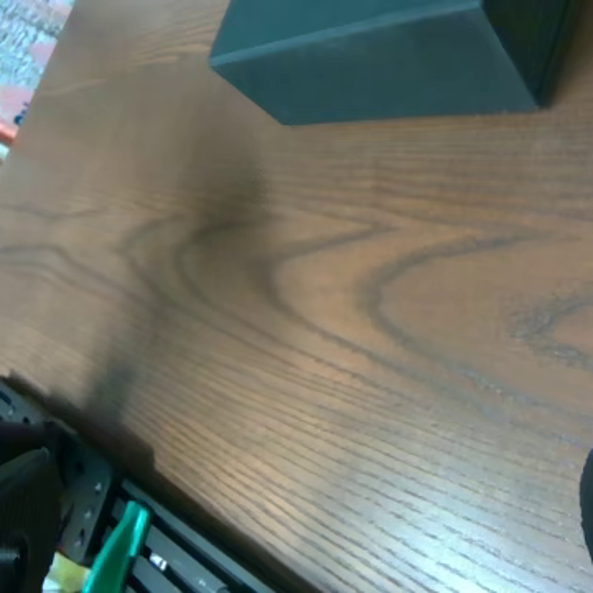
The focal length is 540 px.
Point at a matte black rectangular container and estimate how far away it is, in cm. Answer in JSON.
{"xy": [335, 60], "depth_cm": 29.3}
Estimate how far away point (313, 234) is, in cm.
36.0
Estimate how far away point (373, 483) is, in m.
0.276
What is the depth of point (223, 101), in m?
0.489
